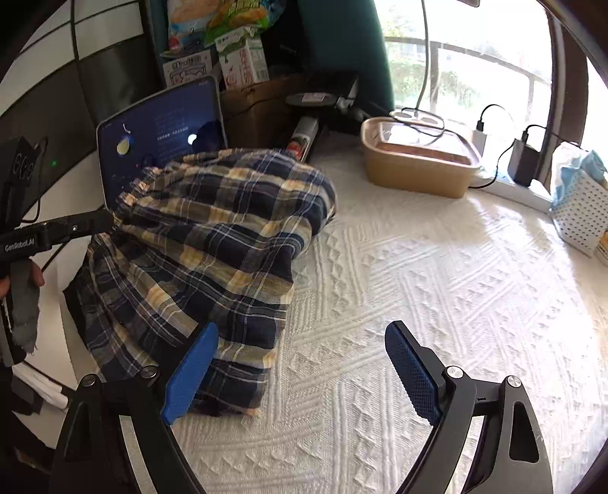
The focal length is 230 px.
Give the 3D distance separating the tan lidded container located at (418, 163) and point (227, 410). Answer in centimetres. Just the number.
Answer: 30.0
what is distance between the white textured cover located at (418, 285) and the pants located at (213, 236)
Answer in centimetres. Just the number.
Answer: 16.7
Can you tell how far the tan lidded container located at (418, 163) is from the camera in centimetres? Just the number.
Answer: 23.0
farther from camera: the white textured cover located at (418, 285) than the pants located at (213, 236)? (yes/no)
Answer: Yes.
